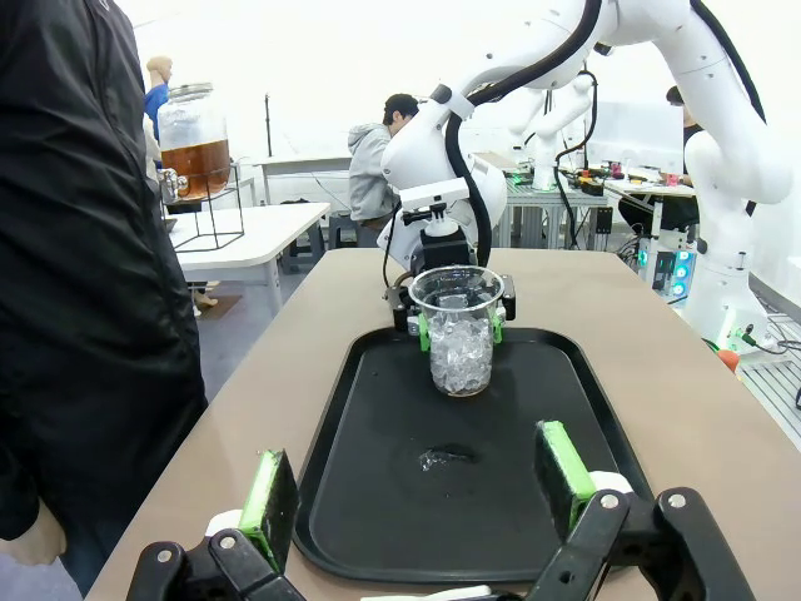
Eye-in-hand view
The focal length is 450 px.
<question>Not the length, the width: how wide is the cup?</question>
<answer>8.4cm</answer>
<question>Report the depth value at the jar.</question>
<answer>85.6cm</answer>
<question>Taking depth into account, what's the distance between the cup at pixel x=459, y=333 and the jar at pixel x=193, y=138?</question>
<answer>77.6cm</answer>
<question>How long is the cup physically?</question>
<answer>13.0cm</answer>
